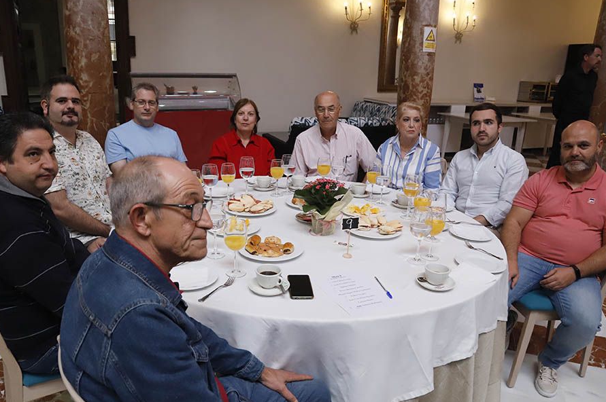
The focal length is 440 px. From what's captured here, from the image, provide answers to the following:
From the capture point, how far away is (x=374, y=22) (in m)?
7.51

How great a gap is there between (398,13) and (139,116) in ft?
19.0

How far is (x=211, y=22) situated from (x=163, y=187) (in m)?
6.06

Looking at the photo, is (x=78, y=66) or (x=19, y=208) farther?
(x=78, y=66)

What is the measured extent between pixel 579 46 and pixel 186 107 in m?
8.05

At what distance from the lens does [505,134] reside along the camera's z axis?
26.6ft

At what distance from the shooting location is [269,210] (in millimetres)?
2250

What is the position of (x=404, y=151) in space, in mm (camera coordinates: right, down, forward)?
(727, -354, 3214)

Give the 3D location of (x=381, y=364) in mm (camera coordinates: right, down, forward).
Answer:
(243, 508, 1372)

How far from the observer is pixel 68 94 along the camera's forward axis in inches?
94.2

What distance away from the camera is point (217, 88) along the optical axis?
5.58 meters

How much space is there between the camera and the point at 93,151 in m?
2.52

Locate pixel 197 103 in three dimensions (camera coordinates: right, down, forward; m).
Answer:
(-1.27, -1.18, 5.34)

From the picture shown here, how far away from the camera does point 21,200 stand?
145cm

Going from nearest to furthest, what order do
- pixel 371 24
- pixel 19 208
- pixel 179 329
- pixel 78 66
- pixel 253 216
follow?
1. pixel 179 329
2. pixel 19 208
3. pixel 253 216
4. pixel 78 66
5. pixel 371 24

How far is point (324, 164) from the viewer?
260 cm

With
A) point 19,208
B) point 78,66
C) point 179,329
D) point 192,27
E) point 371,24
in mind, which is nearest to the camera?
point 179,329

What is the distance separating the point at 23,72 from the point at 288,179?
195 inches

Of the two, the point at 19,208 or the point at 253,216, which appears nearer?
the point at 19,208

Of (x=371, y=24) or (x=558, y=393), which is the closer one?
(x=558, y=393)

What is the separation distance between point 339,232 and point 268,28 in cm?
557

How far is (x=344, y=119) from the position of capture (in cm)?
557

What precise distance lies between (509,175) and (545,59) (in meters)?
7.77
